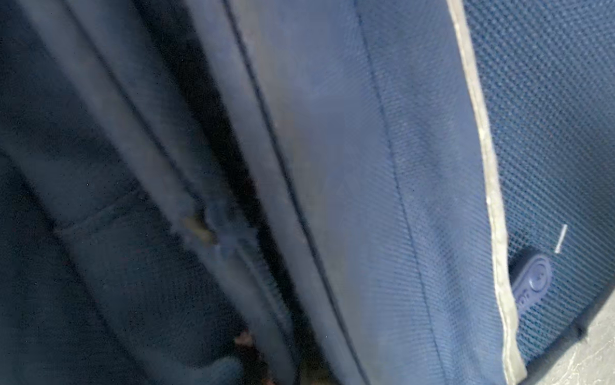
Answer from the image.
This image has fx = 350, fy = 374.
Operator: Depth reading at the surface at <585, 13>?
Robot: approx. 10.1 cm
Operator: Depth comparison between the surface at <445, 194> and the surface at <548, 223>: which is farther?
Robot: the surface at <548, 223>
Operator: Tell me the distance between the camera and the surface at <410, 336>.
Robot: approx. 10.3 cm
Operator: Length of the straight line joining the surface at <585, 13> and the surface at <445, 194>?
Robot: approx. 6.9 cm
